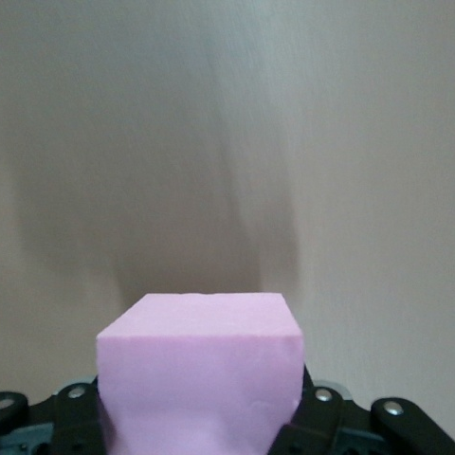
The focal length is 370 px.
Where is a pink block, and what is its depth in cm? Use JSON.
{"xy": [199, 372], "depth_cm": 11.1}
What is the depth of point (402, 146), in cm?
19.6
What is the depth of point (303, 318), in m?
0.20
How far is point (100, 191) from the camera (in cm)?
19.8
